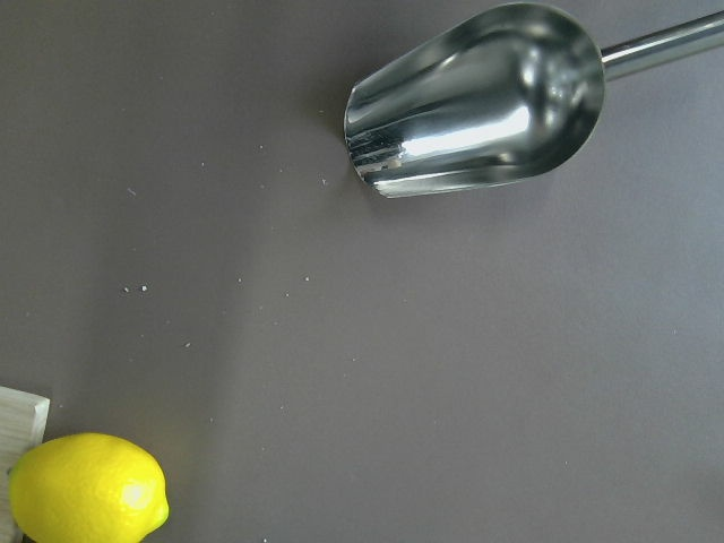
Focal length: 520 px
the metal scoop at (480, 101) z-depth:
0.311 m.
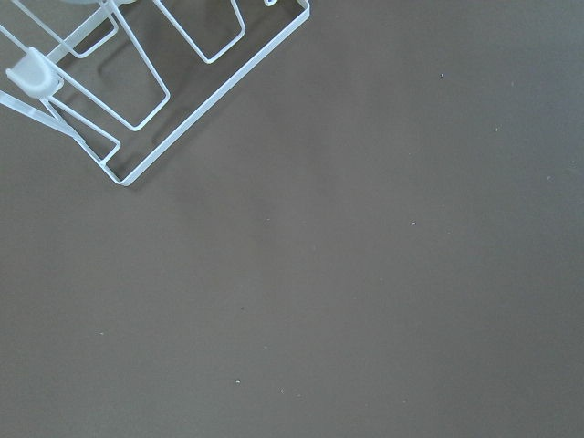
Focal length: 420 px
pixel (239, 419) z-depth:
0.361 m.
